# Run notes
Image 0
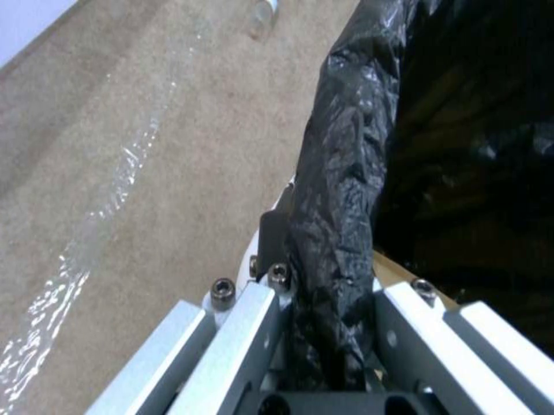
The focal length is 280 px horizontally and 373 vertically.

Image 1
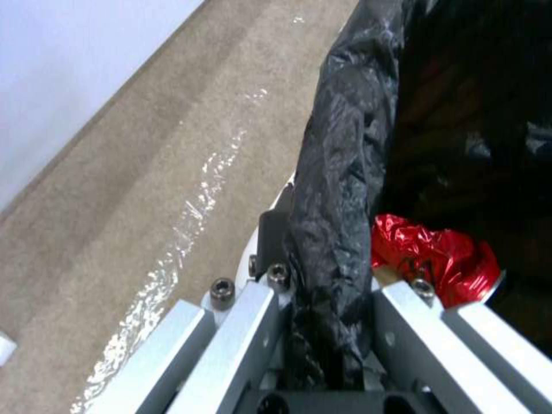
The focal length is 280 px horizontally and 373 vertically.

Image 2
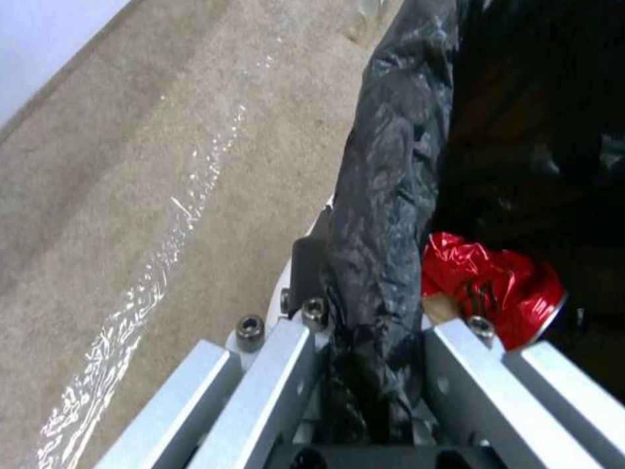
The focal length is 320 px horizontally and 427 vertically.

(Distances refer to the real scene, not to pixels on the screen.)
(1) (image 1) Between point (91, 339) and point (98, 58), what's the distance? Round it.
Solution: 0.38 m
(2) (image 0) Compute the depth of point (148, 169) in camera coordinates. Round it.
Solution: 0.54 m
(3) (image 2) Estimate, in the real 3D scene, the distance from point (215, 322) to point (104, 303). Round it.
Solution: 0.14 m
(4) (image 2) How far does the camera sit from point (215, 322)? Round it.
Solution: 0.42 m
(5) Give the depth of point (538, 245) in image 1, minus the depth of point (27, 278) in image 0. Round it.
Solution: -0.24 m
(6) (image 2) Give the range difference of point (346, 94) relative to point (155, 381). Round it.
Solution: 0.23 m
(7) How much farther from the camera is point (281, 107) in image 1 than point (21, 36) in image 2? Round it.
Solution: 0.23 m
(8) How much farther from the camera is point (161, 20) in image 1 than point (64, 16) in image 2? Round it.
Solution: 0.16 m
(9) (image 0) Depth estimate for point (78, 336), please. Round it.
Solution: 0.41 m
